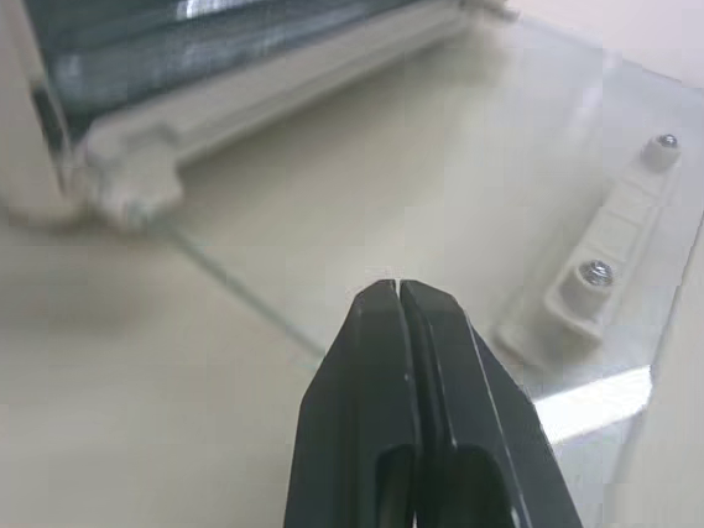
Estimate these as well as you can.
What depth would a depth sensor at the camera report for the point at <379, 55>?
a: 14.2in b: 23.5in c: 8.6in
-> c
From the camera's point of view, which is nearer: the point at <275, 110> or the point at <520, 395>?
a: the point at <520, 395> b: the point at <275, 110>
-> a
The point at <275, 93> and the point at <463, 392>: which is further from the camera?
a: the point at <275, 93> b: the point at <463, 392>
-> a
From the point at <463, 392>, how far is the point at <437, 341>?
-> 0.4in
